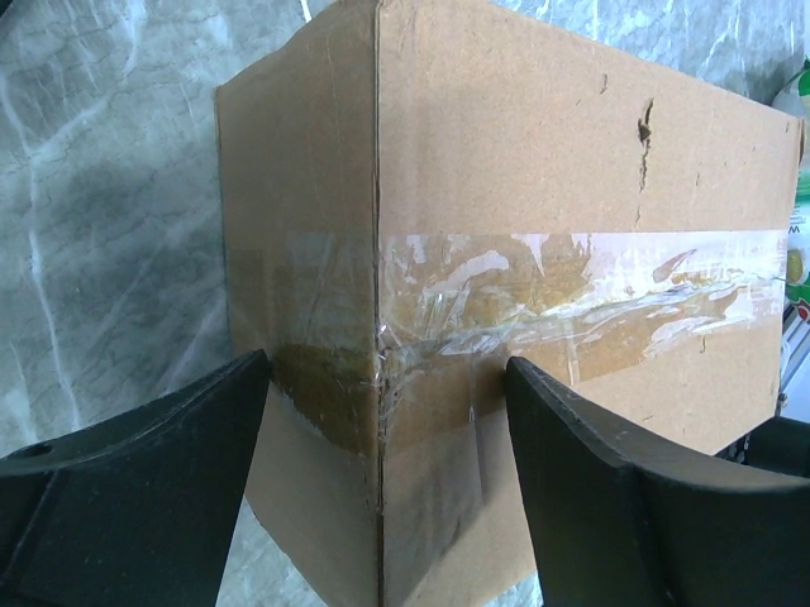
[request] Exercise: find the lateral displacement from the fingertips to the box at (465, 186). (Unit: mm)
[reply] 21 to the right
[request] How far does the hand have to reach forward to get level with the box (mm)? Digits only.
[reply] 18
